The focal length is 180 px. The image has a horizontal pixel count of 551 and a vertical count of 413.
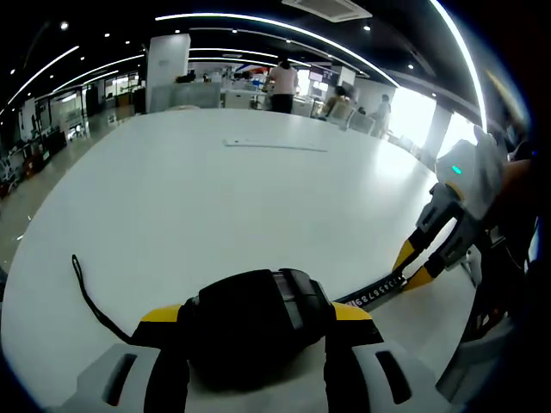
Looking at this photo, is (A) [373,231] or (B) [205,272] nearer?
(B) [205,272]

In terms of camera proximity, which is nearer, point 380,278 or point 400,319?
point 400,319

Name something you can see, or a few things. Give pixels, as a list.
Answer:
- thin black strap (105,321)

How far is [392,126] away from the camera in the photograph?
3770 millimetres

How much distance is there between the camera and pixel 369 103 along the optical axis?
4173mm

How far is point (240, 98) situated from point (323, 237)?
3452 millimetres

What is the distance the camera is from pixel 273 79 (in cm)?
248.4

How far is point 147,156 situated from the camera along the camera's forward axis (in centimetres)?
32.6

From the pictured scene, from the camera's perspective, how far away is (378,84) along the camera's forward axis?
3765mm

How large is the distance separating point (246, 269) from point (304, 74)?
16.201ft

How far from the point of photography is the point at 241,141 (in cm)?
44.0

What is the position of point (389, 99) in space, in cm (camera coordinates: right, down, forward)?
(371.3, -355.7, 361.7)

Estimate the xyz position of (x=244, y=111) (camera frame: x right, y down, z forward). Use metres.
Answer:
(-0.110, -0.548, 0.817)

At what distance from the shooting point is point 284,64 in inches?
90.88

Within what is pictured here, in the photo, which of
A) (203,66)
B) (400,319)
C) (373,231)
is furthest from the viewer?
(203,66)

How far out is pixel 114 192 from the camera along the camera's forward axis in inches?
8.80

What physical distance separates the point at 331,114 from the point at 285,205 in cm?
325.8

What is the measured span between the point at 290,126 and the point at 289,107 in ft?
8.72
